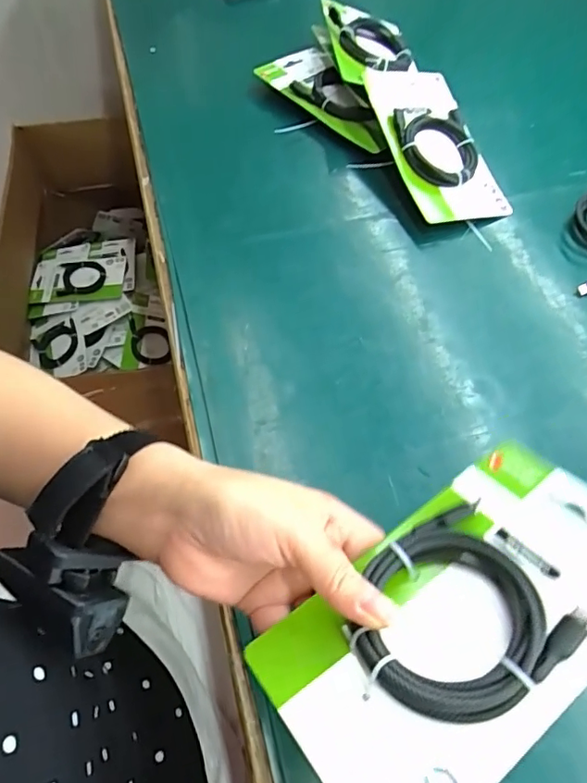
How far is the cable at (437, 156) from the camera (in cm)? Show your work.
Edges: (389, 71), (468, 221)
True size ≈ 16.7 cm
Apparent size = √((468 - 389)² + (221 - 71)²) = 170 px
Focal length ≈ 520 px
Depth = focal length × true size / apparent size = 520 × 16.7 / 170 = 51.1 cm
